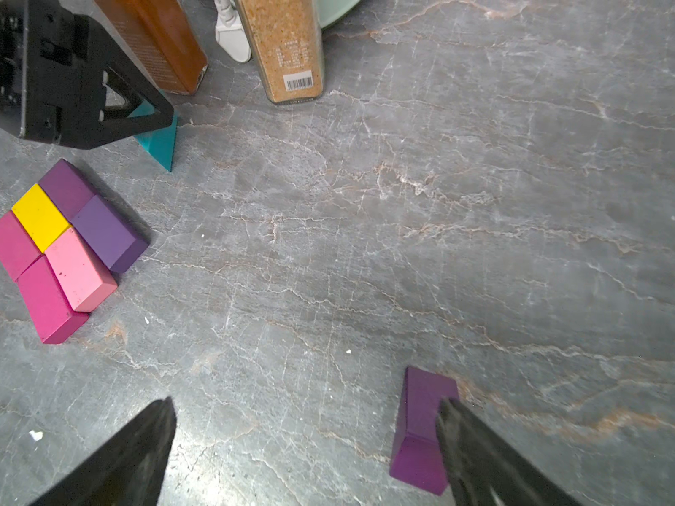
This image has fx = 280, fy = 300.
Operator: What is the distance between the point at <587, 184> and the point at <187, 328>, measured point to point, in m? Round it.
Robot: 0.29
Operator: Work out which of the point at <87, 170> and the point at <326, 306> is closer to the camera.
Robot: point at <326, 306>
Operator: Is the point at <415, 483> farther from the camera than the point at <187, 328>, or is it the other way around?
Robot: point at <187, 328>
Operator: Depth estimate for the point at <587, 184>, please. (Unit: m) Round it.
Robot: 0.21
Operator: How far apart, point to point, are the point at <82, 358> and the point at <326, 306>, in m? Round it.
Robot: 0.19
Operator: Checking: how far is the point at <438, 279> from my camera right now, in m? Round it.
Robot: 0.20
